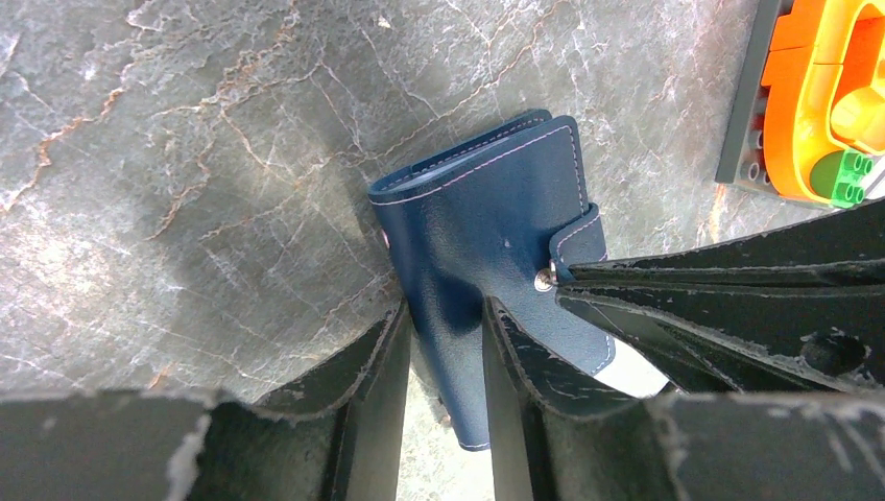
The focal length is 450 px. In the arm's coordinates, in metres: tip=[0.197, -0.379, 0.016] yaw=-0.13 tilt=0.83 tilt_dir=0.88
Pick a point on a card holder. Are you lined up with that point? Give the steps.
Card holder: at (491, 209)
Where the gripper would land if lowered straight down: (443, 308)
Offset right in the image ~ 0.012 m
Offset up in the image ~ 0.033 m
Image right, in the arm's axes = (cos(yaw), sin(yaw)) = (cos(-0.13), sin(-0.13)) = (0.992, -0.130)
Image up, in the arm's axes = (-sin(yaw), cos(yaw)) = (0.130, 0.992)
Move = offset right * image right + offset up * image up = 0.012 * (0.992, -0.130) + 0.033 * (0.130, 0.992) = (0.016, 0.031) m
Goal = tip + move = (0.197, -0.379) + (0.016, 0.031) = (0.213, -0.348) m
Distance to move = sqrt(0.016**2 + 0.031**2) = 0.035 m
Lined up (within 0.02 m)? 0.035 >= 0.02, so no
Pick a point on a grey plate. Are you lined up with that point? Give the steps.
Grey plate: at (748, 102)
Where the gripper would land if lowered straight down: (443, 308)
Offset right in the image ~ 0.173 m
Offset up in the image ~ 0.074 m
Image right, in the arm's axes = (cos(yaw), sin(yaw)) = (cos(-0.13), sin(-0.13)) = (0.992, -0.130)
Image up, in the arm's axes = (-sin(yaw), cos(yaw)) = (0.130, 0.992)
Move = offset right * image right + offset up * image up = 0.173 * (0.992, -0.130) + 0.074 * (0.130, 0.992) = (0.181, 0.051) m
Goal = tip + move = (0.197, -0.379) + (0.181, 0.051) = (0.378, -0.328) m
Distance to move = sqrt(0.181**2 + 0.051**2) = 0.188 m
Lined up (within 0.02 m)? 0.188 >= 0.02, so no
